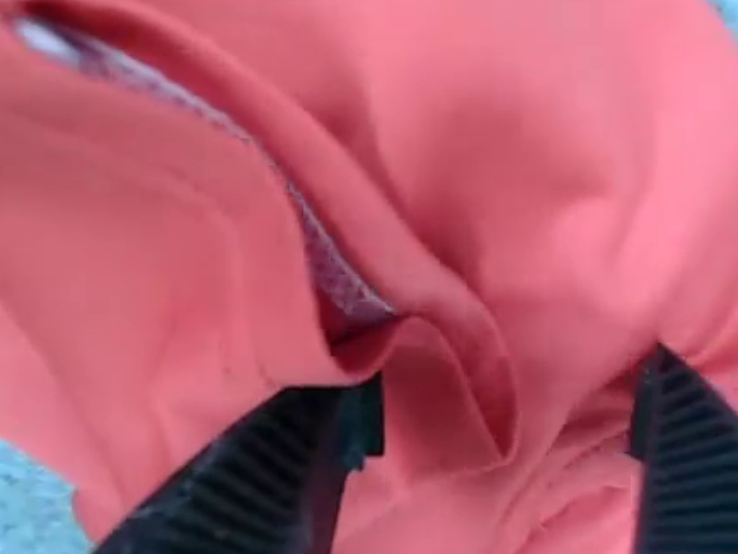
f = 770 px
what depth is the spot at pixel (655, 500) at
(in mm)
93 mm
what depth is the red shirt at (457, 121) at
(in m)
0.119 m
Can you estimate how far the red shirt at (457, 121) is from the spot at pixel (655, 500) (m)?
0.062 m
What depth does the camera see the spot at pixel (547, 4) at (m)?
0.109 m
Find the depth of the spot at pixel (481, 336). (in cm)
13.4 cm
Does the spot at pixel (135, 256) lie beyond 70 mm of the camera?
yep
